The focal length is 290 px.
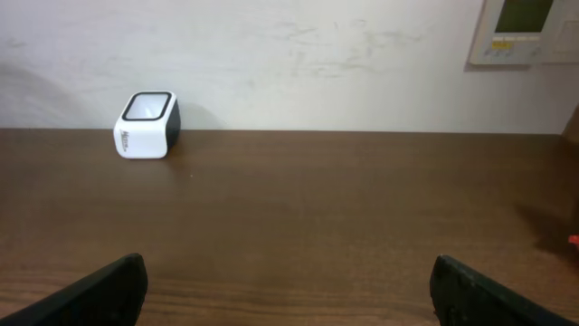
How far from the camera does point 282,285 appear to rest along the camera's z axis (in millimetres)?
291

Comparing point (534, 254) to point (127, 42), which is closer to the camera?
point (534, 254)

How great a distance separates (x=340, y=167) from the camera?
0.50 m

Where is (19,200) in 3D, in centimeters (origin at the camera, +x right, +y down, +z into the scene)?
(-38.4, 5.5, 41.7)

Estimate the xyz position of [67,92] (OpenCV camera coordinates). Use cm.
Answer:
(-46.6, -14.7, 61.7)

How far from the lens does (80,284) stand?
7.0 centimetres

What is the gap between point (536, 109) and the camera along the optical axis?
0.60 m

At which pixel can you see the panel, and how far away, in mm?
(519, 26), 526 mm

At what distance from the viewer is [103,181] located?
1.515 ft

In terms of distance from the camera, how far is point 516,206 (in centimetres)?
40.0

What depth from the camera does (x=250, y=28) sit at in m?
0.55

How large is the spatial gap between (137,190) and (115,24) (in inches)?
13.40

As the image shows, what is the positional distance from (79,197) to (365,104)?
1.735 ft

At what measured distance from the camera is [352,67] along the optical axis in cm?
57.5

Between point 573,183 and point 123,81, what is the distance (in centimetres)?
82.1

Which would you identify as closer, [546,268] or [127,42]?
[546,268]

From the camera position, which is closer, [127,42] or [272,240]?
[272,240]

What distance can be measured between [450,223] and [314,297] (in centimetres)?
21.1
